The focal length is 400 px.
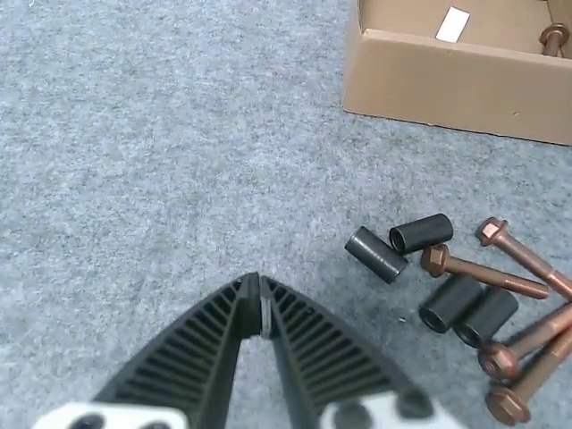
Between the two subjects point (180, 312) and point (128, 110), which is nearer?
point (180, 312)

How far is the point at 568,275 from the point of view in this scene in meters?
0.252

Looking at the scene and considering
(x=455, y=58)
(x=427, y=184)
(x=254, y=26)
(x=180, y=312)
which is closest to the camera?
(x=180, y=312)

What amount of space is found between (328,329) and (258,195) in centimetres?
17.1

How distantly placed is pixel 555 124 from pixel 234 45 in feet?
0.808

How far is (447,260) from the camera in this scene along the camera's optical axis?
0.236 meters

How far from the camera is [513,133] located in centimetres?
29.7

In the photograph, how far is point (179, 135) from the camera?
28.1 centimetres

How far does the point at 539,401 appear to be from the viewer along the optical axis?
0.216m

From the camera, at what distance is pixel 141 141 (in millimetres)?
277

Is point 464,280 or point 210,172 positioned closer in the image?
point 464,280

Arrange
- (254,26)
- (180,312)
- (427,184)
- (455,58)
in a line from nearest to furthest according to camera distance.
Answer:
1. (180,312)
2. (455,58)
3. (427,184)
4. (254,26)

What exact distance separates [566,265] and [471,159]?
0.299 ft

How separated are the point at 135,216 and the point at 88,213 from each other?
0.093 ft

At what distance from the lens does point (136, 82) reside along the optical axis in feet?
0.992

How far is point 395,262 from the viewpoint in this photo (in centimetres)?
23.0

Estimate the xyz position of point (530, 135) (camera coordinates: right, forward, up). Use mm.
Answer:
(180, 296, 58)

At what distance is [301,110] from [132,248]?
15.4 cm

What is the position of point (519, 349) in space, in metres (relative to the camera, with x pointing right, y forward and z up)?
(0.125, 0.216, -0.072)

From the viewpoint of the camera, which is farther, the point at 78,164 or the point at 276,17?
the point at 276,17

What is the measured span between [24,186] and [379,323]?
233 millimetres

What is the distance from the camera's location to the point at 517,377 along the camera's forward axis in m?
0.214

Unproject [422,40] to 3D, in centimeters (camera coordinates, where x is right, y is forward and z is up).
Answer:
(8.3, 24.5, 10.5)
